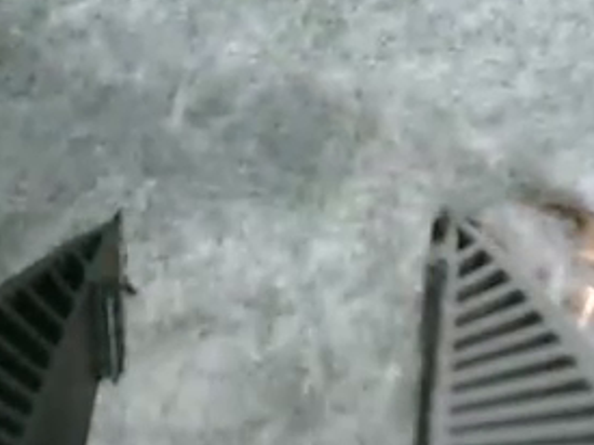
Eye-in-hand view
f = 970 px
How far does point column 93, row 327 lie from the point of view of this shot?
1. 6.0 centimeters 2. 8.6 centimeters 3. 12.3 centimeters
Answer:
3.
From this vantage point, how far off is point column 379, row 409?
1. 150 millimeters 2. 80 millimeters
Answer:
1.
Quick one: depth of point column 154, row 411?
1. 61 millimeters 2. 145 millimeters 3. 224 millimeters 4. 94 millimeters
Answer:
2.
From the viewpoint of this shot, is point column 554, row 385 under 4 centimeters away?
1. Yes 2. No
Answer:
2.
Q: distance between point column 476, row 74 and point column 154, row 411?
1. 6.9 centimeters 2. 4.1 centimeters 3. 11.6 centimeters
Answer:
1.
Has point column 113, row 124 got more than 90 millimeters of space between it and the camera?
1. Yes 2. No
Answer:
1.
